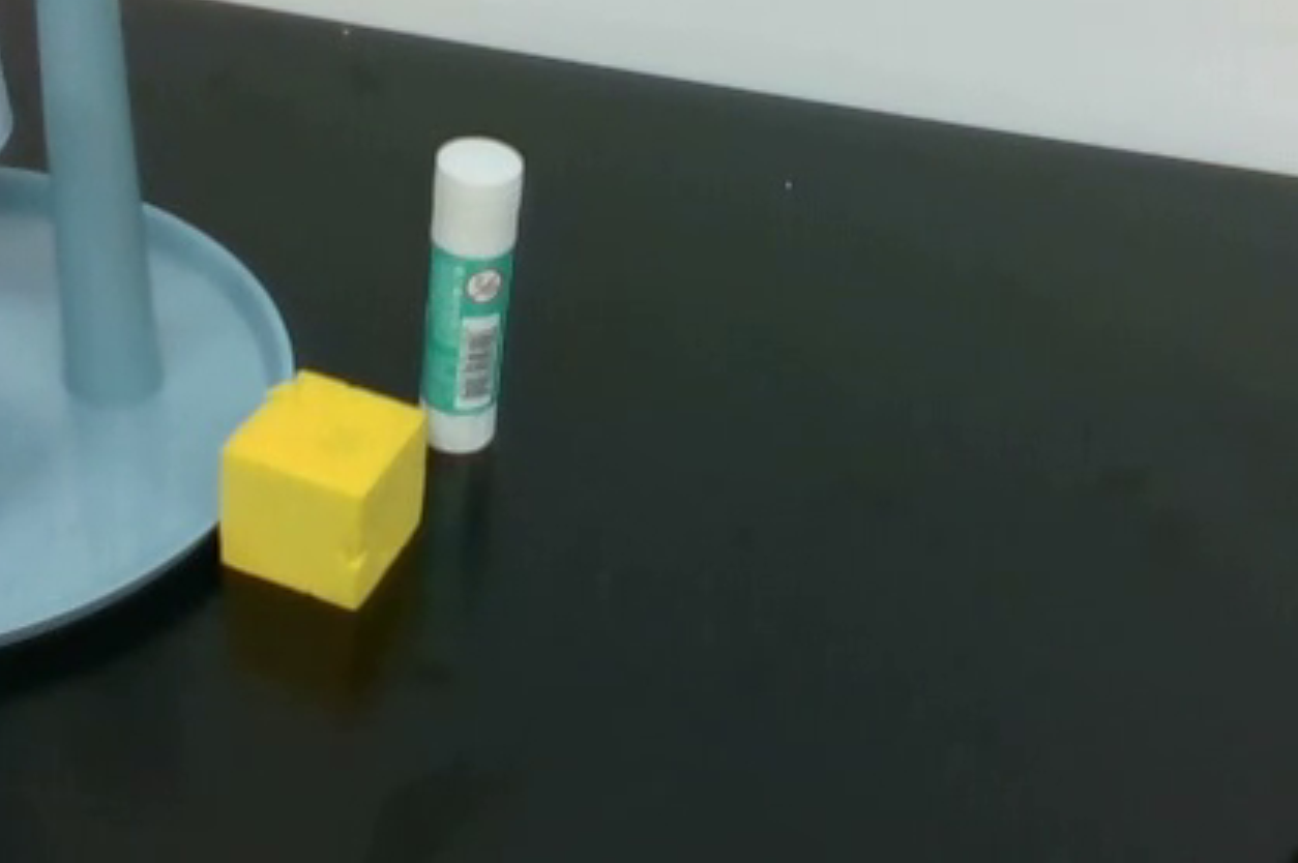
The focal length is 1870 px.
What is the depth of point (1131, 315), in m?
0.50
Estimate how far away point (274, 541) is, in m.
0.37
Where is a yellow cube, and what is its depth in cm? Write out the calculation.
Pixel: (327, 467)
Endpoints: (288, 585), (354, 388)
Size in the image = sqrt((354 - 288)^2 + (585 - 388)^2) = 208 px
True size: about 4.2 cm
Depth = focal length * true size / size in the image = 1870 * 4.2 / 208 = 37.8 cm
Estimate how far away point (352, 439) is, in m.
0.37
